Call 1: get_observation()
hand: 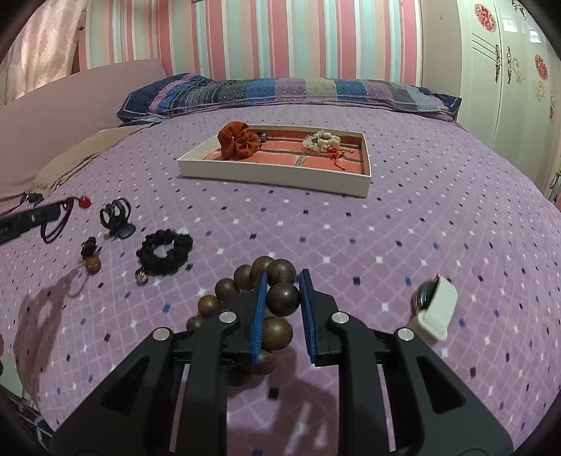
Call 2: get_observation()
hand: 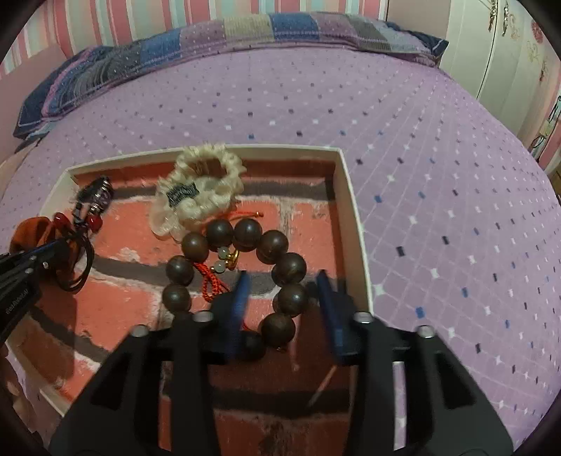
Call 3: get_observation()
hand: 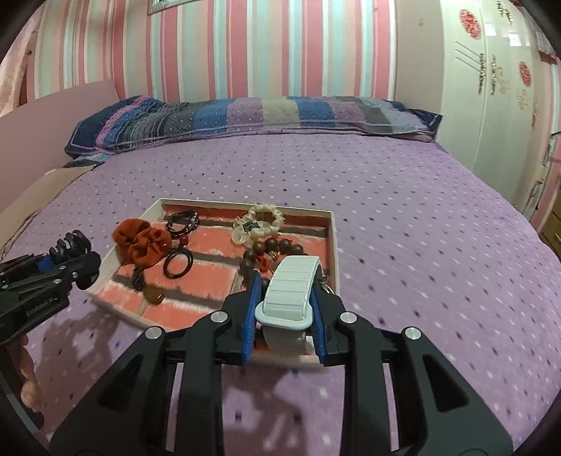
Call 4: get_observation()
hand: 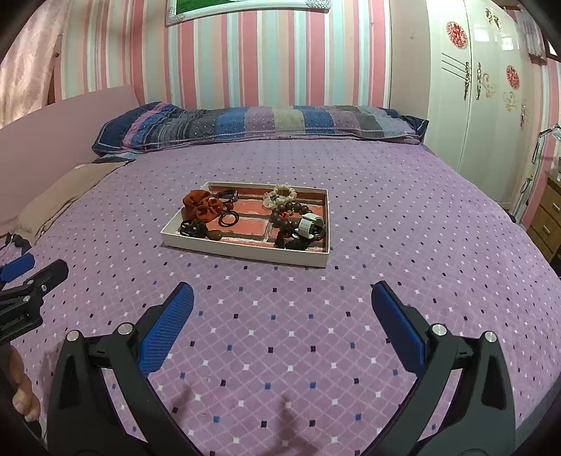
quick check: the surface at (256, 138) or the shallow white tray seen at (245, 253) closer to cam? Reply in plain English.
The nearer one is the shallow white tray seen at (245, 253).

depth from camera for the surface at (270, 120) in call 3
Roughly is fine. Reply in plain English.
The camera is 89cm from the surface at (270, 120) in call 3.

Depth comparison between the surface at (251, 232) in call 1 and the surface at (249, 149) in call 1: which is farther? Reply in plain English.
The more distant is the surface at (249, 149) in call 1.

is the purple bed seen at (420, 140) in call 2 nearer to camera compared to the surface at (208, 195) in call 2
no

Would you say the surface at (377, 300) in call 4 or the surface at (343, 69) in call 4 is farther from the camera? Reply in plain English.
The surface at (343, 69) in call 4 lies farther out.

